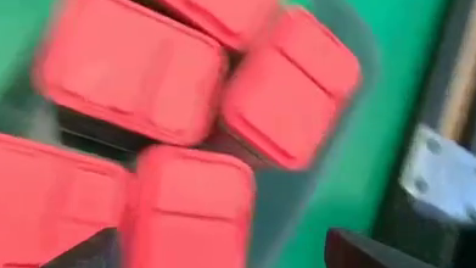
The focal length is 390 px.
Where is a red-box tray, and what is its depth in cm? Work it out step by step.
Pixel: (296, 79)
Opposite edges: (246, 59), (337, 120)
Span in pixels = sqrt((337 - 246)**2 + (120 - 59)**2) = 110 px
Actual span ~ 5.2 cm
Depth = focal length * actual span / span in pixels = 390 * 5.2 / 110 = 18.4 cm
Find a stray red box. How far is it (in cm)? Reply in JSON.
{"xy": [22, 196], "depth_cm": 13.9}
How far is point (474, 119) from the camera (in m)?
0.324
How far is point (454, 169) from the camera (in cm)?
29.1
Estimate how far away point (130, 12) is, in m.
0.152
